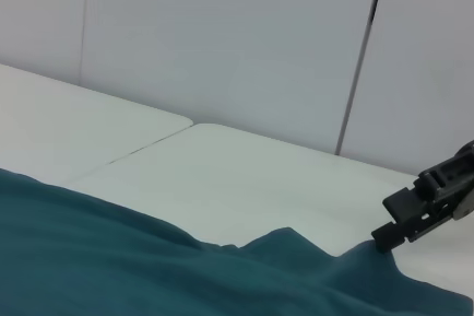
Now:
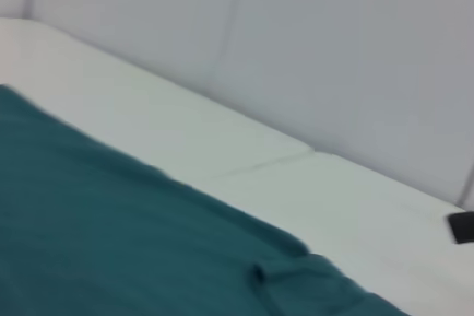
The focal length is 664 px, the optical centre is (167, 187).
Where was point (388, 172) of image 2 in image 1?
[268, 133]
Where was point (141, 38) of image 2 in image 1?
[2, 34]
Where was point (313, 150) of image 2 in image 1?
[193, 122]
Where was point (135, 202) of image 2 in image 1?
[5, 217]
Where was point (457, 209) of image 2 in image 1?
[338, 159]
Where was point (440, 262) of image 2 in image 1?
[324, 218]
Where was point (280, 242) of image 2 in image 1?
[161, 230]
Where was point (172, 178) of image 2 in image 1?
[44, 183]
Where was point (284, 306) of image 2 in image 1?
[169, 300]
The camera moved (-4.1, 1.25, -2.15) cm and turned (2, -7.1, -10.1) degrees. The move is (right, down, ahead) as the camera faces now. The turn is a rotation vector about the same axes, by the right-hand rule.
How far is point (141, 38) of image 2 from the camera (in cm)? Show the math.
In image 1: (2, 34)
Lens distortion: small
With the camera's turn undone = (2, 34) rotated by (-2, 7.1, 10.1) degrees = (114, 42)
Parallax in x = 114 - 141 = -27 px
Pixels from centre = 114 - 167 = -53 px
Depth = (focal length * move right - pixels from centre * move ahead) / parallax = (664 * (-4.1) - (-53) * (-2.15)) / (-27) = (-2722.4 - 113.95) / (-27) = -2836.35 / (-27) = 105.0 cm
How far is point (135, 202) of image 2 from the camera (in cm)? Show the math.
In image 1: (5, 217)
Lens distortion: small
With the camera's turn undone = (5, 217) rotated by (-2, 7.1, 10.1) degrees = (85, 218)
Parallax in x = 85 - 135 = -50 px
Pixels from centre = 85 - 167 = -82 px
Depth = (focal length * move right - pixels from centre * move ahead) / parallax = (664 * (-4.1) - (-82) * (-2.15)) / (-50) = (-2722.4 - 176.3) / (-50) = -2898.7 / (-50) = 58.0 cm
